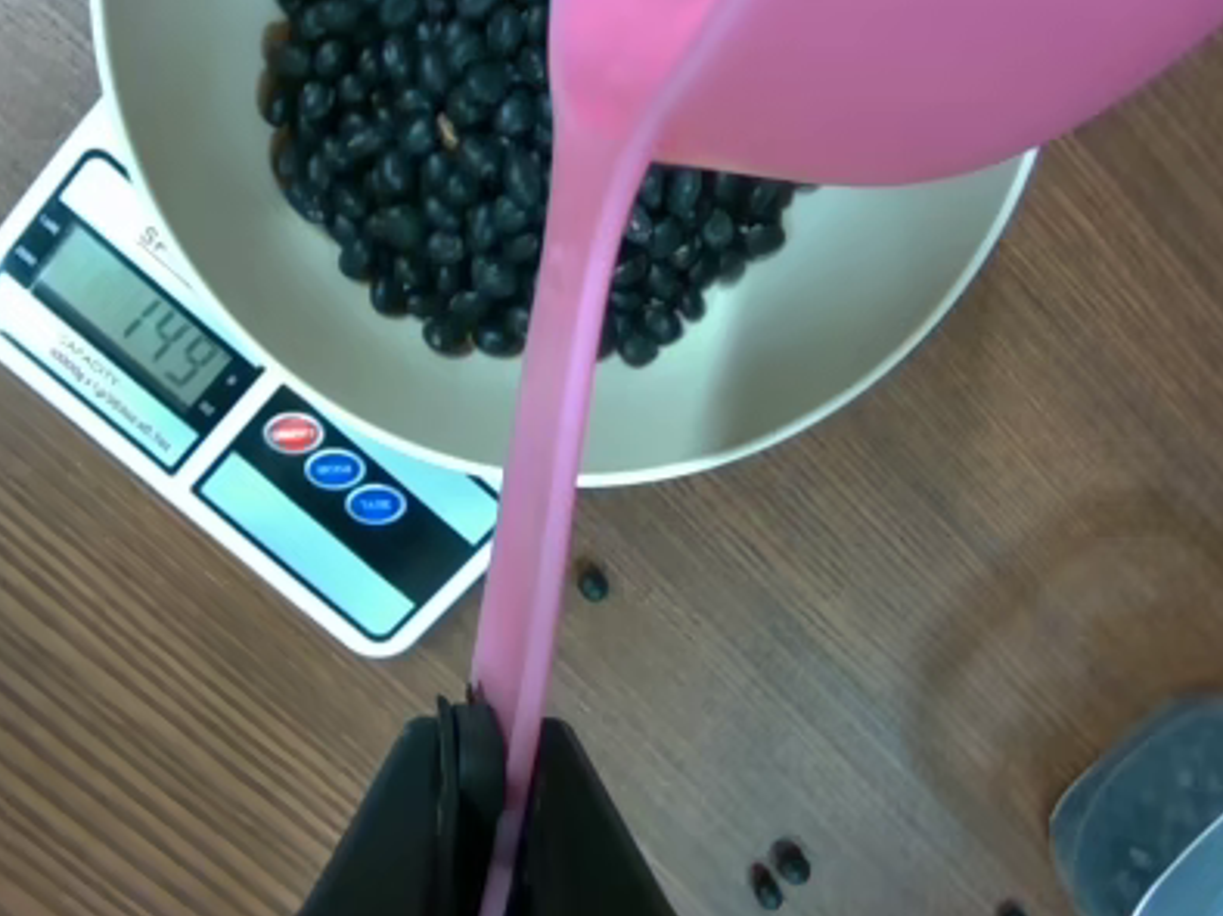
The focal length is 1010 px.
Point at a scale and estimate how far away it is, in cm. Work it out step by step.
Position in the image: (355, 523)
Endpoints: (23, 203), (436, 616)
Size in pixels = sqrt((436 - 23)^2 + (616 - 203)^2) = 584 px
Real size: about 15.1 cm
Depth = focal length * real size / size in pixels = 1010 * 15.1 / 584 = 26.1 cm
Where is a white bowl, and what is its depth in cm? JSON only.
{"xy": [830, 308], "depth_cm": 20.8}
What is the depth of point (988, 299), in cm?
28.7
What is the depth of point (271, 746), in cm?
30.0
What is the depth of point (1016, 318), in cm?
28.9
